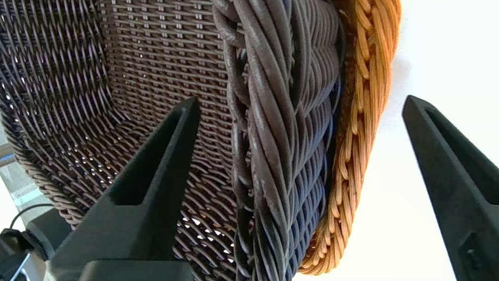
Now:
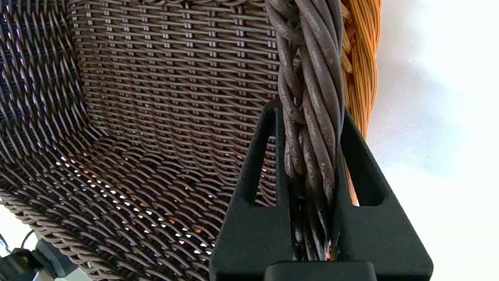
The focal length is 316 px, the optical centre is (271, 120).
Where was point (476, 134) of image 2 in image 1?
[495, 125]
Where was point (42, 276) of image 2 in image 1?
[33, 258]
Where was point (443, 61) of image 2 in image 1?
[469, 51]
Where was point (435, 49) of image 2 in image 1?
[463, 39]
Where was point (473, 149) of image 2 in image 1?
[491, 139]
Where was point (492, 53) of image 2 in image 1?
out of view
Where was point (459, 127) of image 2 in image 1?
[479, 117]
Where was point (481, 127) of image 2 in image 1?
out of view
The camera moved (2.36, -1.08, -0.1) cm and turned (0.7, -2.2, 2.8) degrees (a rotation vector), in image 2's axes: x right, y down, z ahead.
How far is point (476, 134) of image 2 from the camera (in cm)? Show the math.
In image 1: (495, 125)
Lens distortion: small
Corrected for the turn = (495, 125) rotated by (-0.7, 2.2, -2.8) degrees = (514, 117)
Disparity in x = 514 - 476 = 38 px
Pixels from centre = 514 - 271 = 243 px
Depth = (focal length * move right - pixels from centre * move ahead) / disparity = (316 * 2.36 - 243 * (-0.1)) / 38 = (745.76 - (-24.3)) / 38 = 770.06 / 38 = 20.3 cm
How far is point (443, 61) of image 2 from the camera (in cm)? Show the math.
In image 1: (469, 51)
Lens distortion: small
Corrected for the turn = (469, 51) rotated by (-0.7, 2.2, -2.8) degrees = (482, 43)
Disparity in x = 482 - 443 = 39 px
Pixels from centre = 482 - 271 = 211 px
Depth = (focal length * move right - pixels from centre * move ahead) / disparity = (316 * 2.36 - 211 * (-0.1)) / 39 = (745.76 - (-21.1)) / 39 = 766.86 / 39 = 19.7 cm
